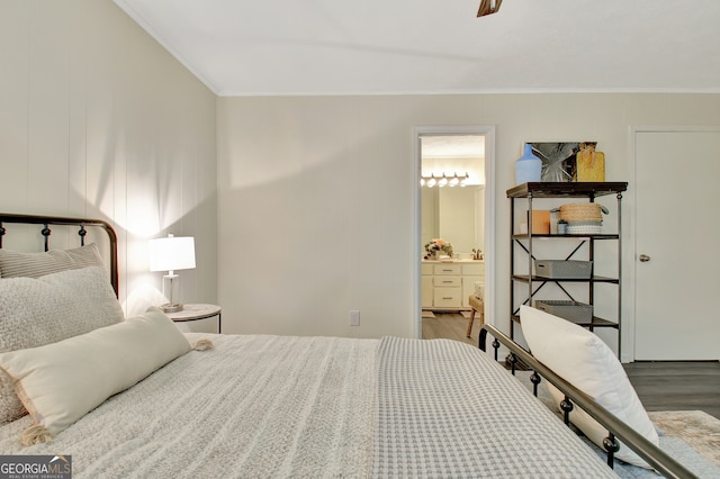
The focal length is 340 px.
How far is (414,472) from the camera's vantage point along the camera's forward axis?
0.71 metres

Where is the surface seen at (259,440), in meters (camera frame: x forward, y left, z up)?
(0.82, 0.25, -0.49)

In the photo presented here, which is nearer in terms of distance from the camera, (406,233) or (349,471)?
(349,471)

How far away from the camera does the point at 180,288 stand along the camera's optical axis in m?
2.51

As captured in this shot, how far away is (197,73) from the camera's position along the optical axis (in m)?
2.74

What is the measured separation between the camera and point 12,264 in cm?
119

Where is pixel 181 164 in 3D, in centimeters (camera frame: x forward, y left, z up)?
(254, 134, 56)

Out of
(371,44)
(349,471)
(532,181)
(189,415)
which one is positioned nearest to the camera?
(349,471)

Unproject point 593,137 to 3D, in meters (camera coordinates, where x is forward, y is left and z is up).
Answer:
(3.03, -2.10, 0.92)

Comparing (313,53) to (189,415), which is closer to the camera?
(189,415)

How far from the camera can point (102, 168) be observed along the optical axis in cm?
179

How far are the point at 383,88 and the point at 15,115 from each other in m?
2.46

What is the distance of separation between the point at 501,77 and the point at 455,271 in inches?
119

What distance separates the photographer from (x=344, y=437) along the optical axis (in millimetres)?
835

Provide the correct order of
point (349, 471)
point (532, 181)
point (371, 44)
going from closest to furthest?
point (349, 471) → point (371, 44) → point (532, 181)

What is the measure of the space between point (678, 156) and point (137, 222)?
4.36m

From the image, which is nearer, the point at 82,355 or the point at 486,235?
the point at 82,355

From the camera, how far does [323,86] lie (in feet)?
9.78

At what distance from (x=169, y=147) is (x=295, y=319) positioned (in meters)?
1.74

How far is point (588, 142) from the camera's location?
3014mm

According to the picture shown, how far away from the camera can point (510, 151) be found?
305 centimetres

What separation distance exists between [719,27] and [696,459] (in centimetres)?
259

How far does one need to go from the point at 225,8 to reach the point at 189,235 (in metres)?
1.59
